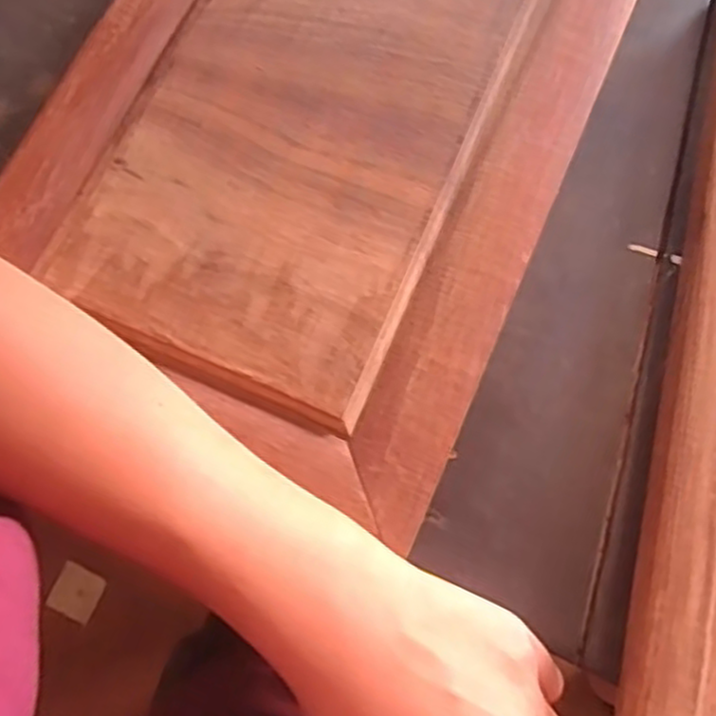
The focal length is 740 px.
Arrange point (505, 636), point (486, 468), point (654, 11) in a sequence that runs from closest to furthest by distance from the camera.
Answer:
point (505, 636) < point (486, 468) < point (654, 11)

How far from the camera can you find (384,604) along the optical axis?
273 mm

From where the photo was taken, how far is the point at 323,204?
326 millimetres

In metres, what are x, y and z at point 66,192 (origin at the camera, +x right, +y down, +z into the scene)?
(-0.134, -0.078, 0.344)

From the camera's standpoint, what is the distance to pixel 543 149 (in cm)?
32.3

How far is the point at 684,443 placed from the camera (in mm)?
295

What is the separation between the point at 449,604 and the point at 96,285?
19.8cm

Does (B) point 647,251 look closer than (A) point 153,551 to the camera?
No

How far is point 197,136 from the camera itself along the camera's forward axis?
34.0 centimetres

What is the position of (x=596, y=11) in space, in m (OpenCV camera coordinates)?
(0.116, -0.168, 0.335)

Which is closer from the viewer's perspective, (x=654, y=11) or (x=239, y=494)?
(x=239, y=494)

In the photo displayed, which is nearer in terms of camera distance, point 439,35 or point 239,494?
point 239,494

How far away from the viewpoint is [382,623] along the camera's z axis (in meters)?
0.27

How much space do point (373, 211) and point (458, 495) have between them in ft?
0.42

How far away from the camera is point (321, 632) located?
0.870ft

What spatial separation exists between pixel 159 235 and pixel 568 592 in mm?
231

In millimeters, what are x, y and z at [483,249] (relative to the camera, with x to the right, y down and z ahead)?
(55, -48, 316)

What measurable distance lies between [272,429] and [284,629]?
79 mm

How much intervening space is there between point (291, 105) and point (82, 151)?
0.332 ft

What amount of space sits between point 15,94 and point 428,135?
0.23 m

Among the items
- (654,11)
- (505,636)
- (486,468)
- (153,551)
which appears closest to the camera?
(153,551)

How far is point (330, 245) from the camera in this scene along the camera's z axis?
32.2 cm

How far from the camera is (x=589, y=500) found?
1.044 ft
